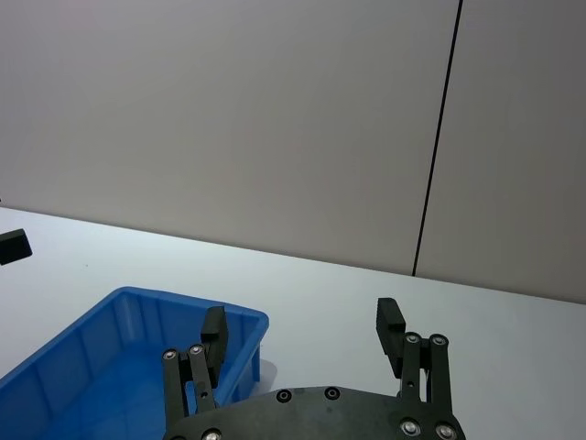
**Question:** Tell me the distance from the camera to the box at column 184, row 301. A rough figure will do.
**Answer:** 0.38 m

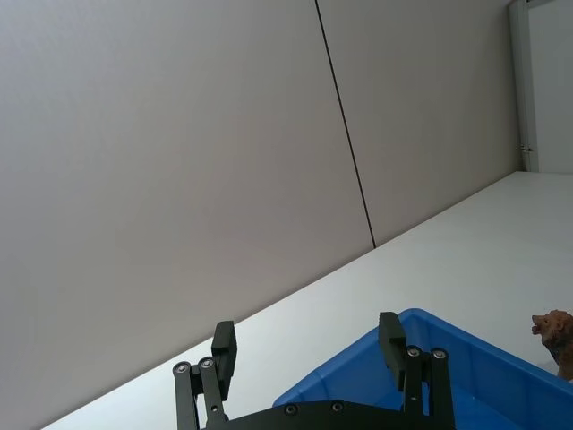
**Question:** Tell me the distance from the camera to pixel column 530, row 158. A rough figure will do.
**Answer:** 0.73 m

